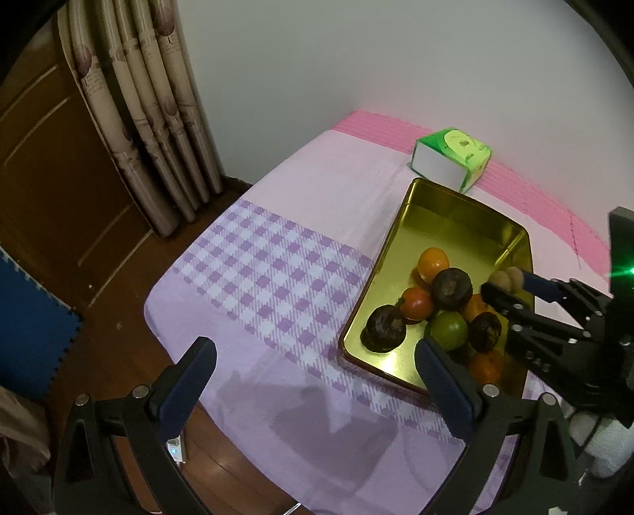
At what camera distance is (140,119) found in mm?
558

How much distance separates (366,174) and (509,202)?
0.273 metres

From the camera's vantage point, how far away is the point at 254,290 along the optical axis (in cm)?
25.3

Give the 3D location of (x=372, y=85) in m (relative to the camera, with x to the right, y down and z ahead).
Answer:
(0.131, -0.423, 0.434)

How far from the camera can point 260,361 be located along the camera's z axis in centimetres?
21.2

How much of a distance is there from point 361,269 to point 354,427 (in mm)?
162

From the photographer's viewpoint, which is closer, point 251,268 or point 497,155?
point 251,268

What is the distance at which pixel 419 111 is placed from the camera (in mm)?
425

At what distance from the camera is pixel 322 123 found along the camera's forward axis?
59.6 centimetres

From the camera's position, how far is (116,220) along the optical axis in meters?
0.821

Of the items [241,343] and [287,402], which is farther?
[241,343]

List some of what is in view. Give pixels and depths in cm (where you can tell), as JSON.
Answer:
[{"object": "brown door", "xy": [43, 166]}, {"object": "green fruit", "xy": [447, 329], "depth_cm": 19.2}, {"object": "table", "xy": [277, 221], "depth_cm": 30.3}]

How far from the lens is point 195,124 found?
2.545ft

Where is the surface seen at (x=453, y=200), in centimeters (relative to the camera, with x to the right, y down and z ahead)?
(17.7, -8.9, 27.0)

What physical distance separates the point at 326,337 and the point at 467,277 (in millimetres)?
145

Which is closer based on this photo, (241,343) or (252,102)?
(241,343)

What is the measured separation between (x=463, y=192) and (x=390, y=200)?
0.425 feet

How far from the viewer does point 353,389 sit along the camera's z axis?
0.197 metres
